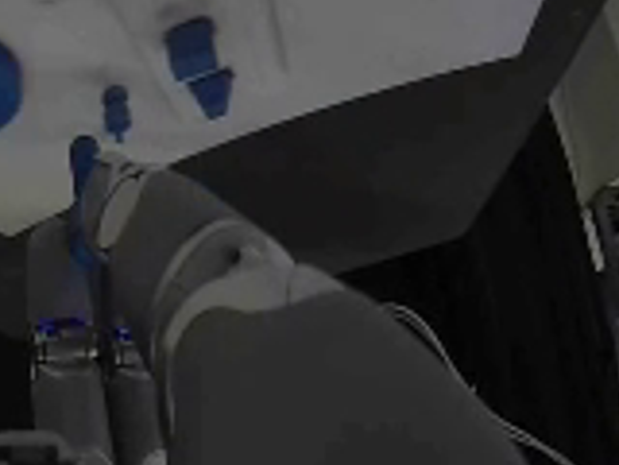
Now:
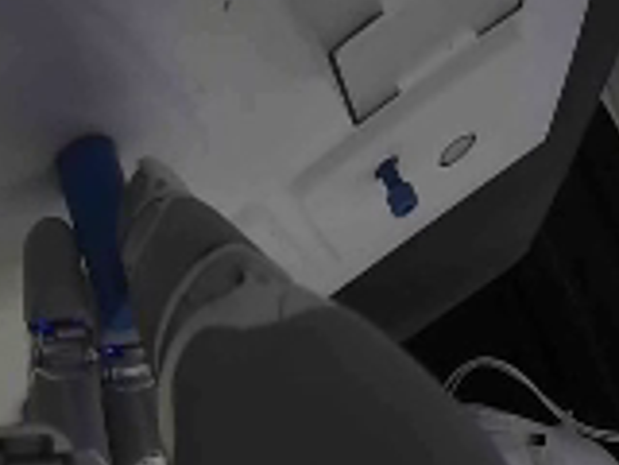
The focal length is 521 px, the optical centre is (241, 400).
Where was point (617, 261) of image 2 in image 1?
[542, 307]
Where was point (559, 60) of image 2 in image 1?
out of view
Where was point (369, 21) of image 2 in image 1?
out of view
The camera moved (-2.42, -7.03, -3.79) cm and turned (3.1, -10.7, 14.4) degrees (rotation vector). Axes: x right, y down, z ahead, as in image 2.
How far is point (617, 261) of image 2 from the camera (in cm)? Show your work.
In image 1: (542, 307)
Lens distortion: too large to triangulate
Estimated depth ≈ 118.4 cm
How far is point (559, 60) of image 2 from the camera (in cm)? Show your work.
In image 1: out of view, so can't triangulate
Estimated depth ≈ 22.4 cm
